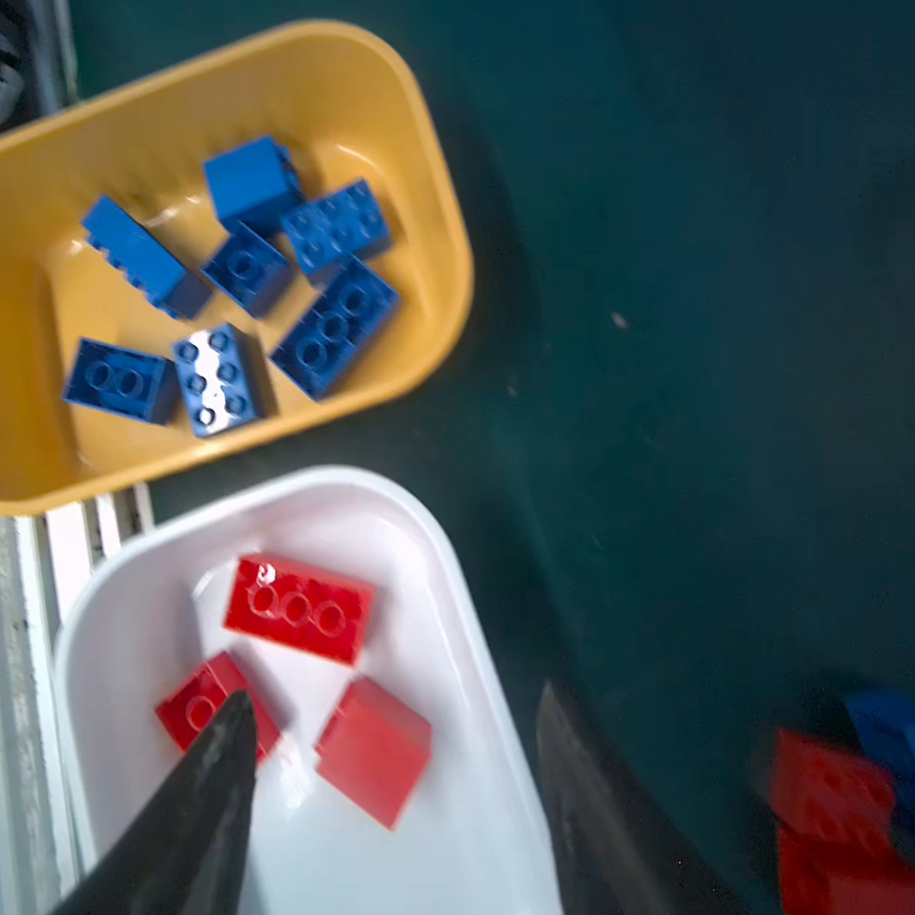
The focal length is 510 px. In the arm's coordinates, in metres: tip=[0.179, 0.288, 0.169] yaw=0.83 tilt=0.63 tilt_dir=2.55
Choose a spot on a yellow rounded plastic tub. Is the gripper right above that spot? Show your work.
Yellow rounded plastic tub: pixel (9, 284)
Spot straight below the gripper: (414, 586)
Gap right in the picture ≈ -0.217 m
Gap up in the picture ≈ 0.147 m
Picture right, in the arm's axes = (cos(yaw), sin(yaw)) = (cos(0.83), sin(0.83)) = (0.675, 0.738)
Picture up, in the arm's axes = (-sin(yaw), cos(yaw)) = (-0.738, 0.675)
Move = gap right · picture right + gap up · picture up = -0.217 · (0.675, 0.738) + 0.147 · (-0.738, 0.675) = (-0.255, -0.061) m
New position = tip + move = (0.179, 0.288) + (-0.255, -0.061) = (-0.076, 0.227) m
Distance to move = √((-0.255)² + (-0.061)²) = 0.262 m
Lined up (within 0.02 m)? 0.262 ≥ 0.02, so no
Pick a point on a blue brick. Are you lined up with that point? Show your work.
Blue brick: pixel (151, 268)
Spot straight below the gripper: (414, 586)
Gap right in the picture ≈ -0.128 m
Gap up in the picture ≈ 0.144 m
Picture right, in the arm's axes = (cos(yaw), sin(yaw)) = (cos(0.83), sin(0.83)) = (0.675, 0.738)
Picture up, in the arm's axes = (-sin(yaw), cos(yaw)) = (-0.738, 0.675)
Move = gap right · picture right + gap up · picture up = -0.128 · (0.675, 0.738) + 0.144 · (-0.738, 0.675) = (-0.193, 0.003) m
New position = tip + move = (0.179, 0.288) + (-0.193, 0.003) = (-0.014, 0.291) m
Distance to move = √((-0.193)² + 0.003²) = 0.193 m
Lined up (within 0.02 m)? 0.193 ≥ 0.02, so no
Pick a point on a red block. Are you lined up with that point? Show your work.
Red block: pixel (375, 738)
Spot straight below the gripper: (414, 586)
Gap right in the picture ≈ -0.017 m
Gap up in the picture ≈ -0.054 m
Picture right, in the arm's axes = (cos(yaw), sin(yaw)) = (cos(0.83), sin(0.83)) = (0.675, 0.738)
Picture up, in the arm's axes = (-sin(yaw), cos(yaw)) = (-0.738, 0.675)
Move = gap right · picture right + gap up · picture up = -0.017 · (0.675, 0.738) + (-0.054) · (-0.738, 0.675) = (0.028, -0.049) m
New position = tip + move = (0.179, 0.288) + (0.028, -0.049) = (0.207, 0.239) m
Distance to move = √(0.028² + (-0.049)²) = 0.056 m
Lined up (within 0.02 m)? 0.056 ≥ 0.02, so no
